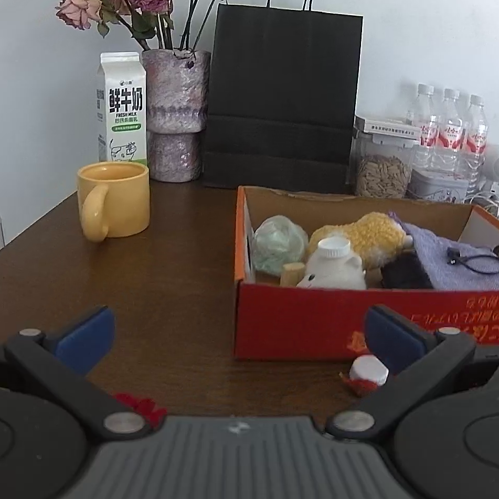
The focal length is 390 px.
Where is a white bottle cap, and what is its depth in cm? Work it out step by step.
Location: (337, 246)
Opposite edges: (317, 247), (350, 247)
Span in the image = 350 - 317 = 33 px
Physical span ≈ 3.0 cm
Depth = focal length * physical span / span in the image = 390 * 3.0 / 33 = 35.5 cm
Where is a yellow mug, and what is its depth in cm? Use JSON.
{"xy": [112, 191], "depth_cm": 45.1}
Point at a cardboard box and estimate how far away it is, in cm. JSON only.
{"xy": [299, 324], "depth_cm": 27.0}
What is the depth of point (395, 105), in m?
0.73
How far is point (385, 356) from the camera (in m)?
0.12
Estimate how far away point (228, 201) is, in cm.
63.1
